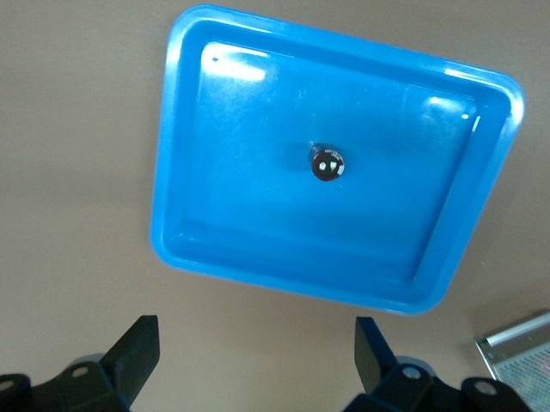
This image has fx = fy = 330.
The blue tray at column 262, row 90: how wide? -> Roughly 13 inches.
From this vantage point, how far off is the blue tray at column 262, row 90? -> Roughly 13 inches.
